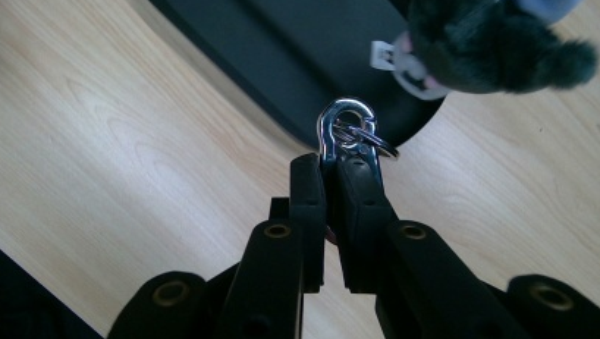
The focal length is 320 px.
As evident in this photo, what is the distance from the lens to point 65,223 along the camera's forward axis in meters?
0.260

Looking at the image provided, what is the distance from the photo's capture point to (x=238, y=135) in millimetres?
265

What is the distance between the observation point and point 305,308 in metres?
0.271

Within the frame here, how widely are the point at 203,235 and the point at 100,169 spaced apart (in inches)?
3.93

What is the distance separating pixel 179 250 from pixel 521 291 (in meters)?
0.254

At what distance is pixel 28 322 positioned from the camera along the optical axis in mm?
264

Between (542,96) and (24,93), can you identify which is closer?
(24,93)

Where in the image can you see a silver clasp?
(342, 126)

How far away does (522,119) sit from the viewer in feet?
0.908

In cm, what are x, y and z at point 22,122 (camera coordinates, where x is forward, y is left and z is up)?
(25.7, 22.5, 3.8)

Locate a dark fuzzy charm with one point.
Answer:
(496, 44)

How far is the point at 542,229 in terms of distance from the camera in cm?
28.0

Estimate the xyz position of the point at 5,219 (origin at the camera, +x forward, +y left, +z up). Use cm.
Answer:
(25.8, 24.0, -4.1)

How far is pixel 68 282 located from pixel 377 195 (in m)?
0.290

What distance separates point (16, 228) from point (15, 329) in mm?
85

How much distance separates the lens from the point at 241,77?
26.4 cm

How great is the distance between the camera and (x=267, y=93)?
0.265 m
